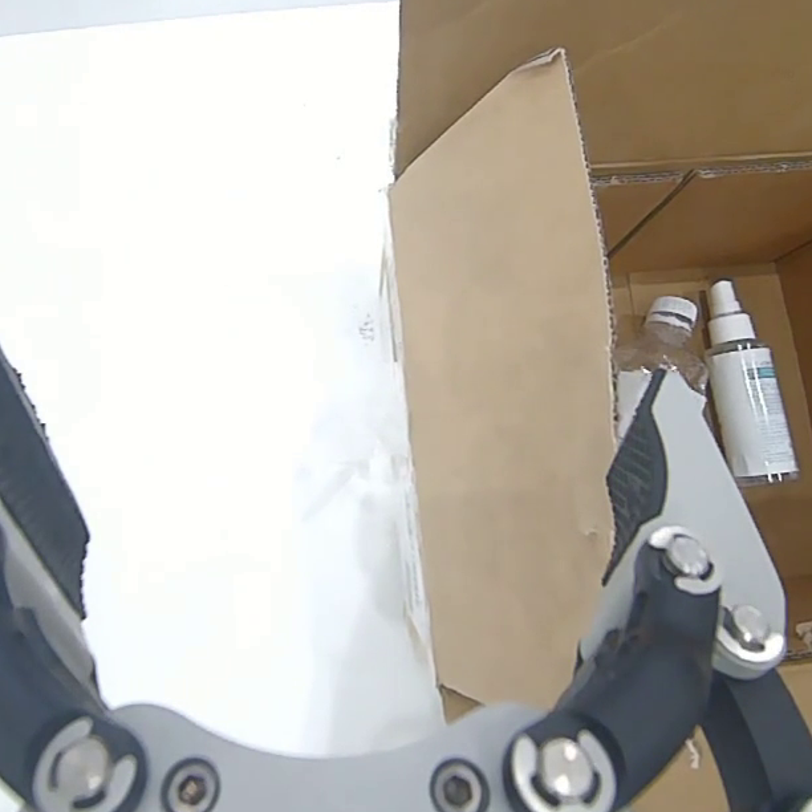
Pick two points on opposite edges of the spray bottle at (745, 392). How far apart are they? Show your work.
Physical span ≈ 13.7 cm
Endpoints: (718, 282), (768, 483)
Apparent span = √((768 - 718)² + (483 - 282)²) = 207 px
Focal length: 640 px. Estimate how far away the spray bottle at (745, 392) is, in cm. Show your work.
Distance from the camera = focal length · physical span / apparent span = 640 · 13.7 / 207 = 42.4 cm
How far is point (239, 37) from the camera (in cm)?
51.8
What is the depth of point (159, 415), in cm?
45.7
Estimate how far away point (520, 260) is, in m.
0.222
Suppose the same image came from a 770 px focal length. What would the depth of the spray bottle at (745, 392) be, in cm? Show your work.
Distance from the camera = focal length · physical span / apparent span = 770 · 13.7 / 207 = 51.0 cm
